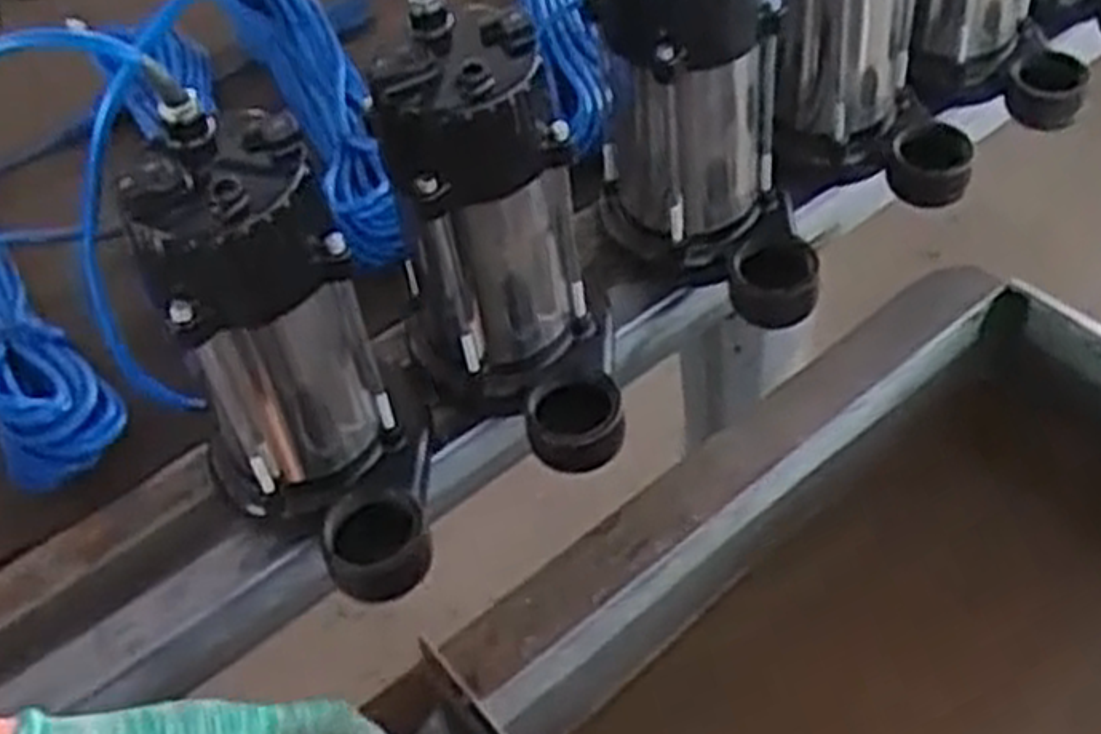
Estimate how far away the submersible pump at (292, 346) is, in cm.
64.2
